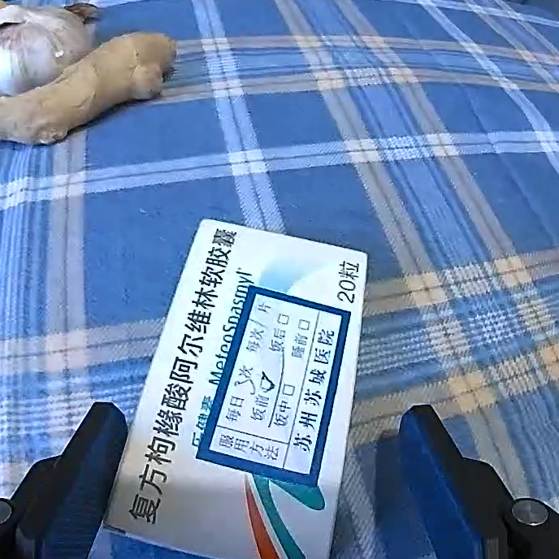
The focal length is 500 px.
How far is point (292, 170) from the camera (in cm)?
18.7
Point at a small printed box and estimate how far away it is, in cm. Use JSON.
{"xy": [236, 449], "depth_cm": 11.1}
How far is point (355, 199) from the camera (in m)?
0.182
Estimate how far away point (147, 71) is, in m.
0.193
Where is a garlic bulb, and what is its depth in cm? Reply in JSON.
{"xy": [28, 45], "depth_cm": 18.0}
